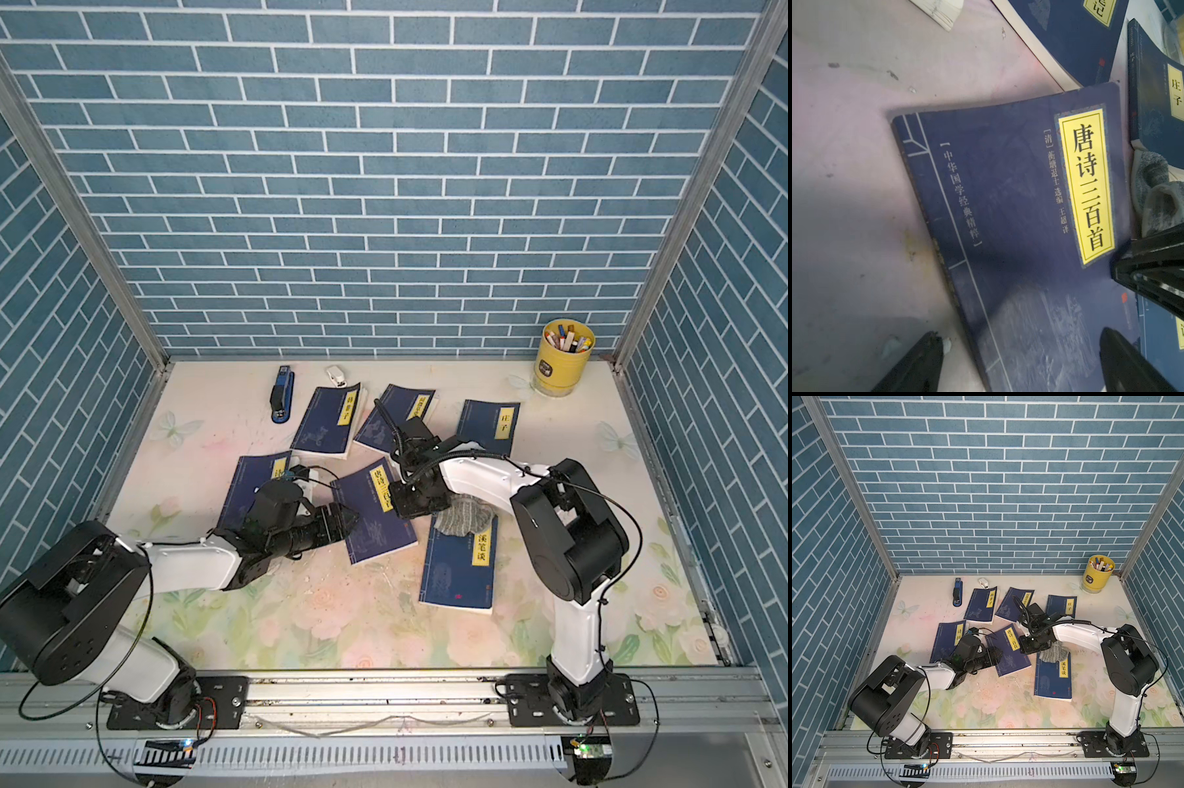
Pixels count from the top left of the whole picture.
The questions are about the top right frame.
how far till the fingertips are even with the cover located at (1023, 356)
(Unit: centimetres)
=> 1.1 cm.
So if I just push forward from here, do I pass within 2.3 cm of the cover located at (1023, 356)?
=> No.
